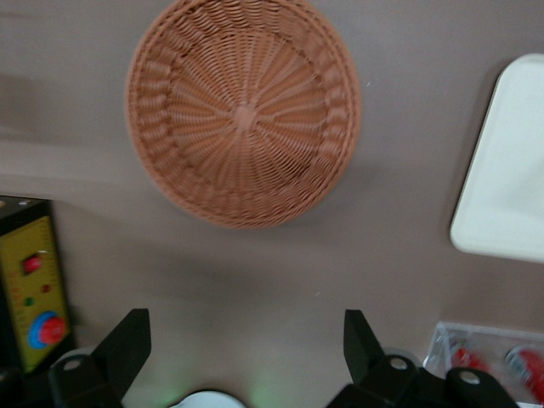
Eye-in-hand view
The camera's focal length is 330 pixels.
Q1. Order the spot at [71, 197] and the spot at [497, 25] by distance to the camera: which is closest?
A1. spot at [497, 25]

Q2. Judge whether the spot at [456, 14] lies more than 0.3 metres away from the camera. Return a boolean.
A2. True

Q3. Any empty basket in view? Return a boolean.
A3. True

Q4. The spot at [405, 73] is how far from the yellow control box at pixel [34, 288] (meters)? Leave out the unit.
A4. 0.622

